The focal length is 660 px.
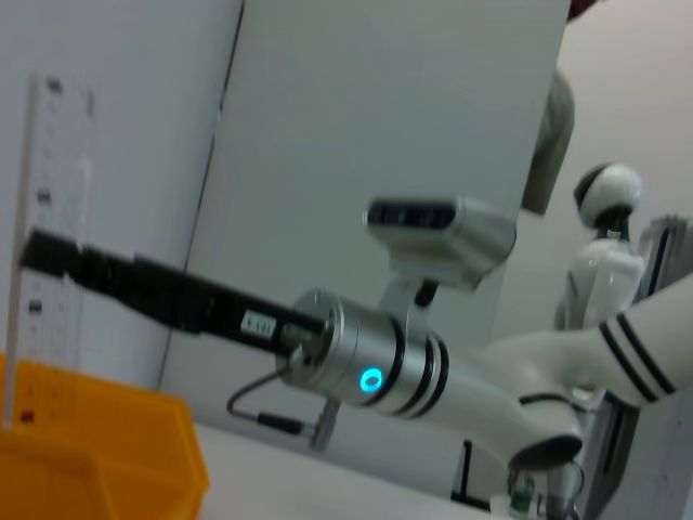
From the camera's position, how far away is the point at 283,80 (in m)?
0.870

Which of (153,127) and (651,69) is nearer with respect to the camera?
(153,127)

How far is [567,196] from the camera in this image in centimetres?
253.2

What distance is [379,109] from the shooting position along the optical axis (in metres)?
0.836

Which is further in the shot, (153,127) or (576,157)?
(576,157)

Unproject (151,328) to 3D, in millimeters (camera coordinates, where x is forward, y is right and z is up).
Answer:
(825, -234, -82)

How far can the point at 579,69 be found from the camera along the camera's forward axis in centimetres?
254.4

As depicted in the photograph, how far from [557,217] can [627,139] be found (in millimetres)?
380

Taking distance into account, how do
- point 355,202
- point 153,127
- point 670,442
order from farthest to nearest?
point 670,442 → point 355,202 → point 153,127

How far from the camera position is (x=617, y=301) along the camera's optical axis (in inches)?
67.51

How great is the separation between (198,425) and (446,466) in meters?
0.305

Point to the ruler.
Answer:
(49, 228)

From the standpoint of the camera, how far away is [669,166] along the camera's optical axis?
2.456 metres

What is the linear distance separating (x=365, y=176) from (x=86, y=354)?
388 millimetres

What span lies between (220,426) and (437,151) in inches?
17.41

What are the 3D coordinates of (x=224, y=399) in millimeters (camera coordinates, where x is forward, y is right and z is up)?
(852, -147, -176)

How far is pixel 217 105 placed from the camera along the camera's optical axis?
0.874m

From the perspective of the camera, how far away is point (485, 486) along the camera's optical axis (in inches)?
98.88
